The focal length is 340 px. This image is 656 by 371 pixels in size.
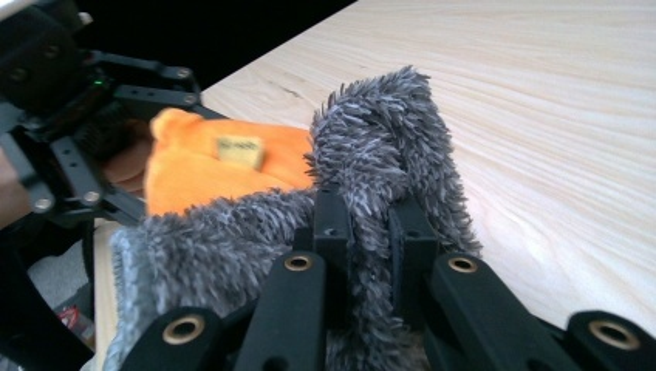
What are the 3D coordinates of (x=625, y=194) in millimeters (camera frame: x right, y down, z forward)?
(162, 5, 182)

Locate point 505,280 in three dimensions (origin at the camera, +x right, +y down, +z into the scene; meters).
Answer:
(0.090, 0.049, 0.170)

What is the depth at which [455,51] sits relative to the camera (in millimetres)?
356

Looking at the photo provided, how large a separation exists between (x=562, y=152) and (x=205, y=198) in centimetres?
21.8

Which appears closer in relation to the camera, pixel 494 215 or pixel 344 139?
pixel 344 139

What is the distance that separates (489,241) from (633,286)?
0.062 metres

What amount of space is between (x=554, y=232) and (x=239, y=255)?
0.562 feet

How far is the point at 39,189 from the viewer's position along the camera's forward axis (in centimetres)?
16.1

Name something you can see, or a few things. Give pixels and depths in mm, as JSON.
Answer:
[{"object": "toy", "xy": [223, 169], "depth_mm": 141}, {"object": "cloth", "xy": [378, 146], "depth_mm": 89}]

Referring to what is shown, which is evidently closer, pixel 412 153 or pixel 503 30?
pixel 412 153

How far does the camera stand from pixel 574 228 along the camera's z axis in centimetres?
17.8

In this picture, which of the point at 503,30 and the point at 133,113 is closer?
the point at 133,113

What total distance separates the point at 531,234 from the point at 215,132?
0.175 meters

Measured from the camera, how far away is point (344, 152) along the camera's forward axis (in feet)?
0.292

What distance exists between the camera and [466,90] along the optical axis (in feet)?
0.979

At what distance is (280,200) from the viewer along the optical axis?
0.103 meters

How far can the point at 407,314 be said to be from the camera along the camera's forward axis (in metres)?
0.077

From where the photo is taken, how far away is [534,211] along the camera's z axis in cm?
19.2
